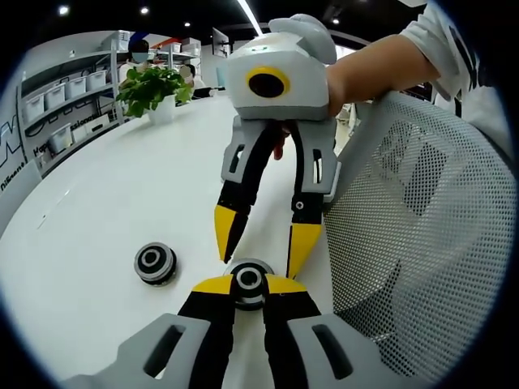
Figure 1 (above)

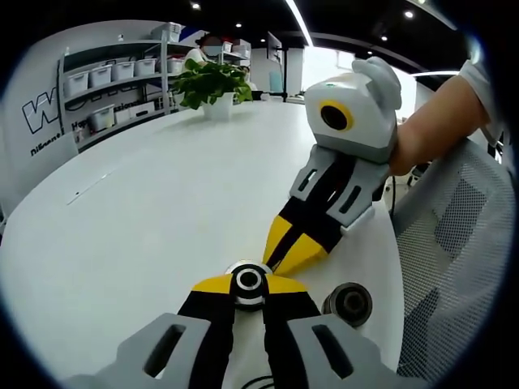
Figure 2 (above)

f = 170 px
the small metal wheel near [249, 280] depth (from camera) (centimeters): 12
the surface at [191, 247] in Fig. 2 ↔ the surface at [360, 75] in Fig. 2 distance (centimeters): 22
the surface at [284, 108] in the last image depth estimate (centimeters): 111
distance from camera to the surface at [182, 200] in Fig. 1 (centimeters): 22
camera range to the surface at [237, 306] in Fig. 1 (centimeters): 11
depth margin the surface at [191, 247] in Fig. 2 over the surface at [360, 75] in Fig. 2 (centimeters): 8
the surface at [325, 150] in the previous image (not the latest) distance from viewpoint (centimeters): 12
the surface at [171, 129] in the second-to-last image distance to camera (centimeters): 54
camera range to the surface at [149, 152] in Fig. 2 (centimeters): 40
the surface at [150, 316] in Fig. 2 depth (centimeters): 10
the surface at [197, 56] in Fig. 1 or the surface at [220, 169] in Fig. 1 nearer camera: surface at [220, 169] in Fig. 1
